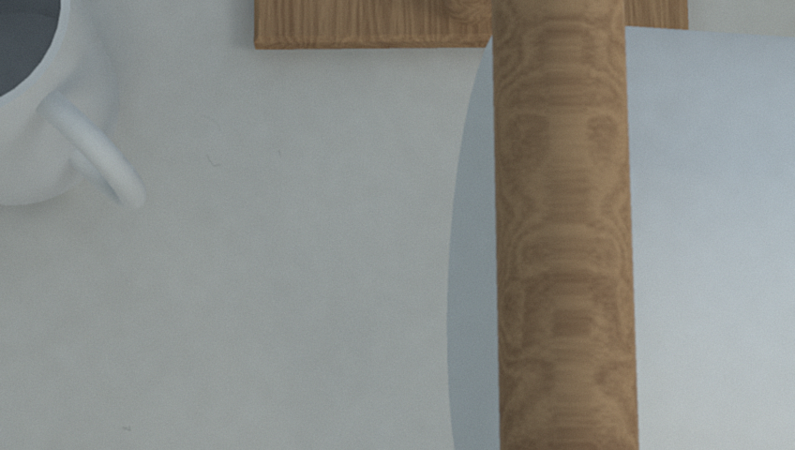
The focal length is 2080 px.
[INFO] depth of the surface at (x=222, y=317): 75.3 centimetres
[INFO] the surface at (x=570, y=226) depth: 29.2 centimetres
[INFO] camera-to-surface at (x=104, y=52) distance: 74.5 centimetres
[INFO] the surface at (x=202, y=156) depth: 76.7 centimetres
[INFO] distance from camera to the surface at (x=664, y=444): 33.6 centimetres
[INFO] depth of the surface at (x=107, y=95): 74.3 centimetres
